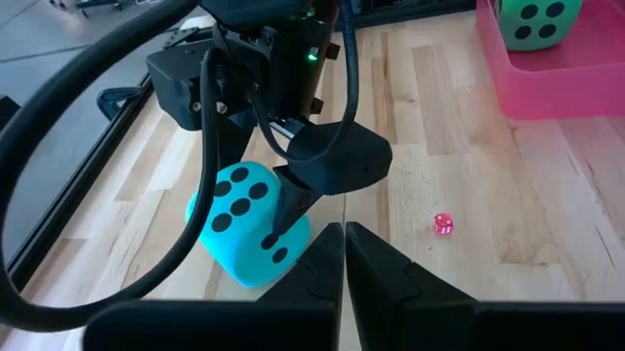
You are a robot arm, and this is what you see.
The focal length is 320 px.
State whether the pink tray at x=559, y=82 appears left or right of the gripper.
Right.
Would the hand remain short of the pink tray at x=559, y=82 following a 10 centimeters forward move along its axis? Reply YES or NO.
YES.
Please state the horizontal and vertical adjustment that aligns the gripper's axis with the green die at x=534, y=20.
9.9 inches to the right and 4.1 inches up.
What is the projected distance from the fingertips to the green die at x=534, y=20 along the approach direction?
About 12.7 inches.
